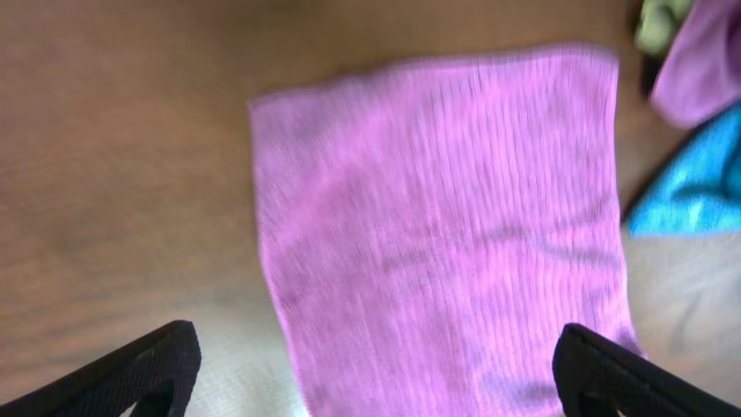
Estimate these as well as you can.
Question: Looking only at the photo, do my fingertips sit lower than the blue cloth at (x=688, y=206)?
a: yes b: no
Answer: a

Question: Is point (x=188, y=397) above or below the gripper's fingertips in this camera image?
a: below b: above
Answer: a

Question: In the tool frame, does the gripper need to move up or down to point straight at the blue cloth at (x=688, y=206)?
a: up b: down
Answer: b

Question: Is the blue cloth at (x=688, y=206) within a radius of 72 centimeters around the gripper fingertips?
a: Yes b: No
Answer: a

